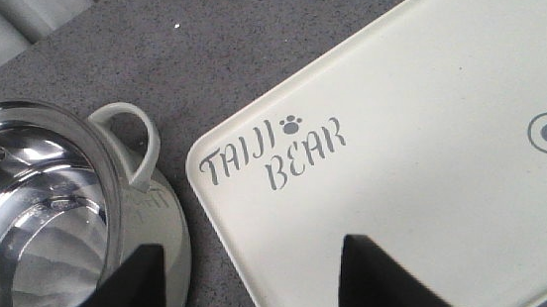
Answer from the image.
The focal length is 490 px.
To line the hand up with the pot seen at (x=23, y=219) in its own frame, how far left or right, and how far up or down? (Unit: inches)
It's 7.9 inches left and 6.1 inches down in the gripper's frame.
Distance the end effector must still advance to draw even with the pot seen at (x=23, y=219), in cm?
Roughly 29.5 centimetres ahead of the tips.
